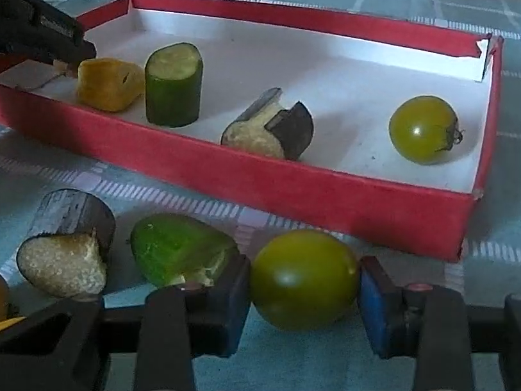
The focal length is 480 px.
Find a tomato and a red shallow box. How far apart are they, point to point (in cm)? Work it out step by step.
Tomato: pixel (305, 276), depth: about 12.8 cm
Red shallow box: pixel (348, 65), depth: about 34.1 cm
Offset in the image plane: about 10.0 cm
Depth offset = 34.1 - 12.8 = 21.3 cm
Distance = sqrt(offset in the image plane^2 + depth offset^2) = sqrt(10.0^2 + 21.3^2) = 23.5 cm
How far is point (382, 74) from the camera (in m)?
0.330
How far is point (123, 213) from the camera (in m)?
0.209
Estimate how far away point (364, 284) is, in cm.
12.3
